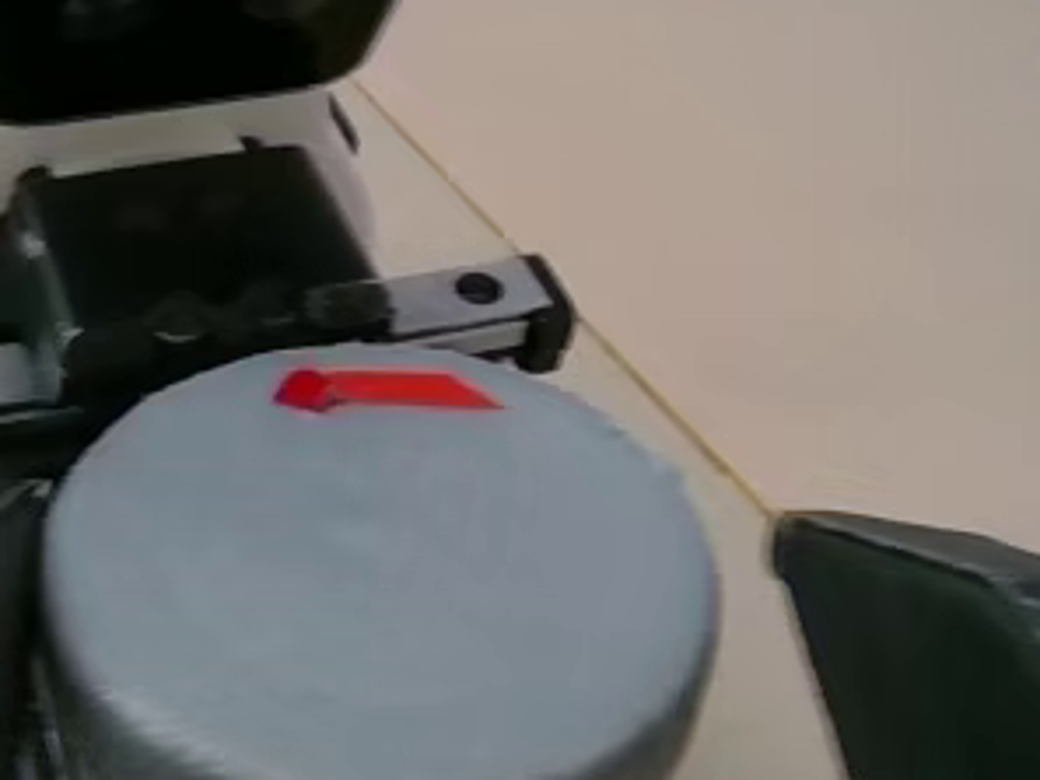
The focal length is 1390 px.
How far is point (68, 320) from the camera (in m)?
0.14
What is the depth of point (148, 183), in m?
0.15
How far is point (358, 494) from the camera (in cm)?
10.2
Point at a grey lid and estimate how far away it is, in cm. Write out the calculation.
Pixel: (379, 652)
Endpoints: (47, 624), (712, 624)
Size in pixels = 712 - 47 = 665 px
Real size ≈ 4.5 cm
Depth = focal length · real size / size in pixels = 1390 · 4.5 / 665 = 9.4 cm
